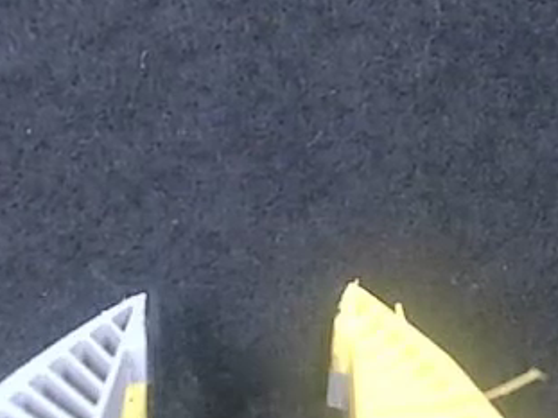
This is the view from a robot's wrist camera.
Q1. For this image, determine the depth of pixel column 74, row 103. I need it in mm. Digits only.
A1. 145

Q2. What distance is there between pixel column 74, row 103 and pixel column 305, row 205 (mm)? Digits only.
A2. 47

Q3. Is pixel column 305, row 205 nearer than 97 mm to the camera or not? (Y/N)
A3. N.

Q4. need distance pixel column 126, row 205 to pixel column 142, row 248
I need it in mm. Digits only.
A4. 8

Q5. how far apart pixel column 169, row 239 and pixel column 526, row 284
I need it in mm. Digits only.
A5. 75

Q6. Compute the depth of pixel column 169, row 239 in camera coordinates. I need it in mm. Digits only.
A6. 149

